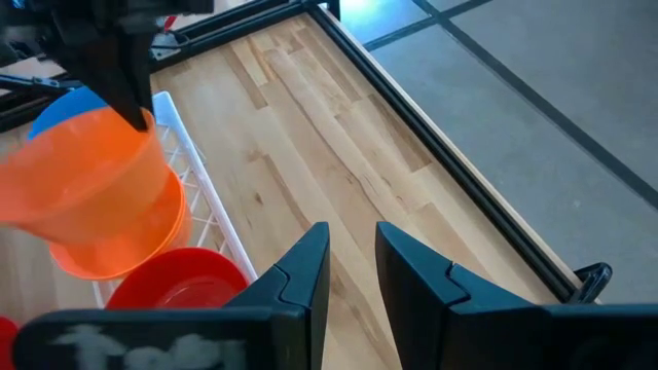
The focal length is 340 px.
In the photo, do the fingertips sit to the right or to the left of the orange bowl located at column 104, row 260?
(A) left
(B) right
(B)

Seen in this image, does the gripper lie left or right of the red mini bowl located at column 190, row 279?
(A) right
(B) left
(A)

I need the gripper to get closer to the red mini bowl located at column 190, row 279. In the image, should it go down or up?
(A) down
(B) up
(A)

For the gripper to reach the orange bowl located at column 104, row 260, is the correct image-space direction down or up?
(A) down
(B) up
(A)

